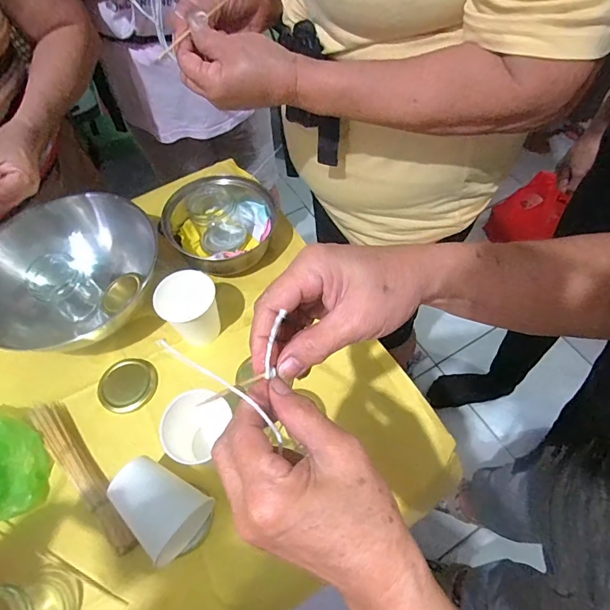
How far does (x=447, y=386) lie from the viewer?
3.672 ft

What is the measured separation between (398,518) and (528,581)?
0.645 m

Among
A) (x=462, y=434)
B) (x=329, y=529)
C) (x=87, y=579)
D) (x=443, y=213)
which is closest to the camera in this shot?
(x=329, y=529)

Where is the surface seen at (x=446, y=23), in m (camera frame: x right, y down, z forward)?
(0.131, -0.260, 0.379)

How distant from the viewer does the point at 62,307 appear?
0.555 metres

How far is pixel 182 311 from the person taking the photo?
0.488 meters

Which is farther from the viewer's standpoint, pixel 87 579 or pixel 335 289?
pixel 87 579

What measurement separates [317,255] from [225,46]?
272 millimetres

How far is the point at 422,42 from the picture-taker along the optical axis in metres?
0.395

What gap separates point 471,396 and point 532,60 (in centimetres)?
92.7

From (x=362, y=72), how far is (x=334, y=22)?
6.9 centimetres

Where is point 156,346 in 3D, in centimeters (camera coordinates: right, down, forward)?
(-19.7, 5.4, 54.4)

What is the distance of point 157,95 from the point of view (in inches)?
27.54

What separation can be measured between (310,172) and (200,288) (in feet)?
0.718

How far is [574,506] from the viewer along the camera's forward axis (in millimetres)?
370

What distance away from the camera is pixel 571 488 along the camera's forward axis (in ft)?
1.249

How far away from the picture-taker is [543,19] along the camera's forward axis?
32.2 cm

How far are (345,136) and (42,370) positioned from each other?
1.613ft

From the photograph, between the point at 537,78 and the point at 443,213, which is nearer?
the point at 537,78

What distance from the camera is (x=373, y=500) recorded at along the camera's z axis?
8.18 inches

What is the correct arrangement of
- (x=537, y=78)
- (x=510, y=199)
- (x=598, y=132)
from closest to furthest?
(x=537, y=78)
(x=598, y=132)
(x=510, y=199)

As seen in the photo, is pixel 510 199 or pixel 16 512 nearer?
pixel 16 512

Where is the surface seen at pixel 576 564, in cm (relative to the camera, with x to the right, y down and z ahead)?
(23.2, 22.2, 35.0)
